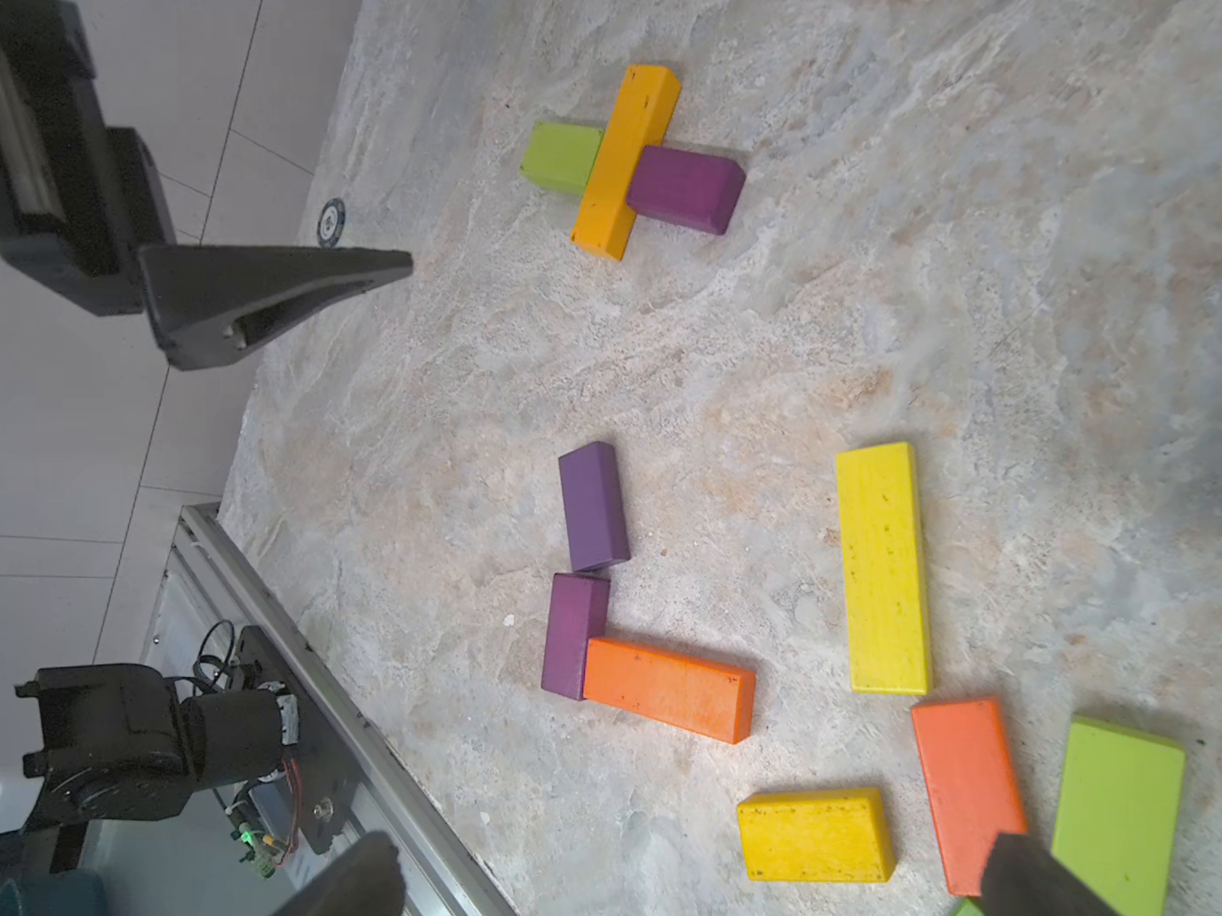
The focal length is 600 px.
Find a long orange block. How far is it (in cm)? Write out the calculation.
Pixel: (684, 691)
Edge pixels: (661, 721), (677, 653)
Apparent span = √((677 − 661)² + (721 − 653)²) = 70 px
Physical span ≈ 3.1 cm
Distance from the camera = focal length × physical span / apparent span = 600 × 3.1 / 70 = 26.6 cm
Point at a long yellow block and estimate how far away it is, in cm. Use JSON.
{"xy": [649, 91], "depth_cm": 32.1}
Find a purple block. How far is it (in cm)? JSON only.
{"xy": [684, 187], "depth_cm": 30.3}
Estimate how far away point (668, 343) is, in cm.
32.1
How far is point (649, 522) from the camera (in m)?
0.317
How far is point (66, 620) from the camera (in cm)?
62.0
